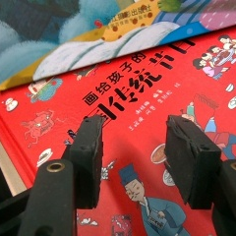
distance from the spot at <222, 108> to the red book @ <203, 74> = 1.0 inches
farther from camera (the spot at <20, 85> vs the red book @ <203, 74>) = the spot at <20, 85>
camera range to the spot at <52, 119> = 5.6 inches
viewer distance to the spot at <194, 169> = 2.7 inches
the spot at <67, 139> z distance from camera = 5.1 inches
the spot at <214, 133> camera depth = 4.3 inches
